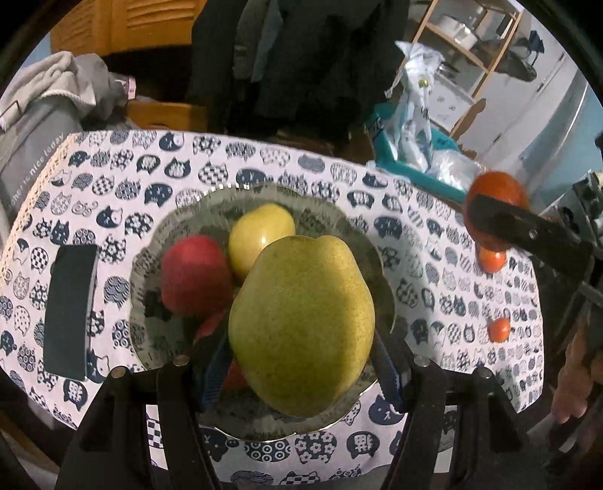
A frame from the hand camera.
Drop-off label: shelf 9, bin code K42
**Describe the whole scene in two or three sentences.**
A black gripper holds a large green pear above a patterned bowl containing red and yellow fruit. The table is covered with a white cloth printed with cats, with a dark flat object on the left and some orange-red round fruits on the right. Dark clothes hang in the background, and a second black gripper with an orange-red fruit is visible at the right.

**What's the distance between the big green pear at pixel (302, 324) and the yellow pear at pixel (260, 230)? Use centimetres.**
15.0 cm

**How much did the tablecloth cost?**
The photo can't show what the tablecloth cost.

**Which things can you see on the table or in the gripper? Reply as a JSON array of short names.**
["green pear", "yellow fruit", "red fruits", "patterned bowl", "cat-print tablecloth", "dark flat rectangular object", "orange-red round fruits", "teal tray", "clear plastic bags"]

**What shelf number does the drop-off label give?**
The label gives shelf 9.

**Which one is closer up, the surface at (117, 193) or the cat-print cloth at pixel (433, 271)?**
the surface at (117, 193)

